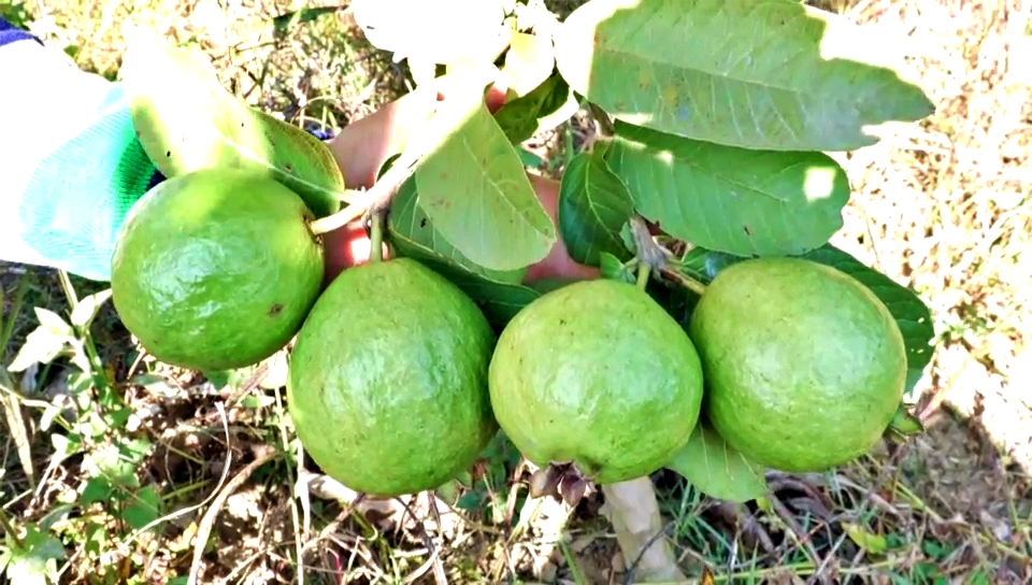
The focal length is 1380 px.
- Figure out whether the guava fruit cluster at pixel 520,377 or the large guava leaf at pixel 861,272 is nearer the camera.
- the guava fruit cluster
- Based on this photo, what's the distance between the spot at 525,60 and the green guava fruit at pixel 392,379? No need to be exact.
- 13 cm
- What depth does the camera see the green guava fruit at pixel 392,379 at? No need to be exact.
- 46 cm
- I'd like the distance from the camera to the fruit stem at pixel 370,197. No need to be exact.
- 50 cm
